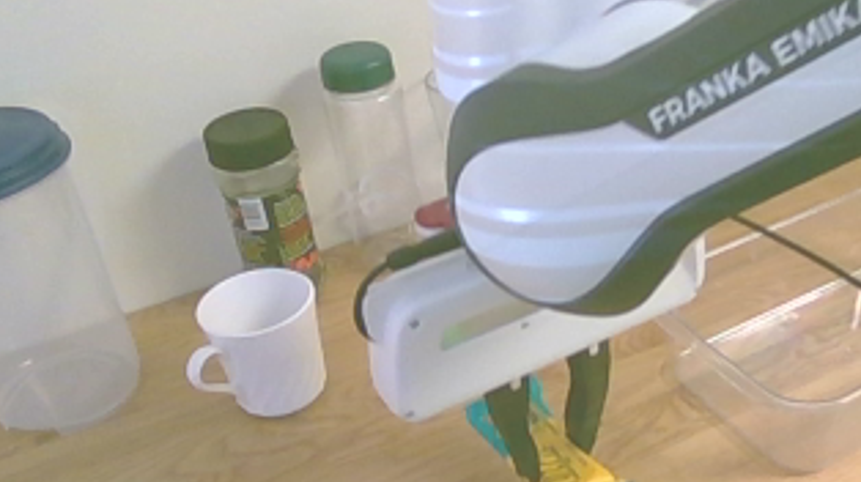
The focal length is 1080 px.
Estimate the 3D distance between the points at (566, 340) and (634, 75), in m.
0.268
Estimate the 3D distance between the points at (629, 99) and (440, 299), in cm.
21.4
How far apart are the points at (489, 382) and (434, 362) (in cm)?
4.0
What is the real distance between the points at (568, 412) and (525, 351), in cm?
9.4
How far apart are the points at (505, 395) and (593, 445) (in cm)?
8.7
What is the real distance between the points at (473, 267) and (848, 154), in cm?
25.9
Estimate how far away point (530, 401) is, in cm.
61.2
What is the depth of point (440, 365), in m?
0.552
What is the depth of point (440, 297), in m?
0.529
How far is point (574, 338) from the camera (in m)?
0.594
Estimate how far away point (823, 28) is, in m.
0.301
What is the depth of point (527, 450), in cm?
63.3
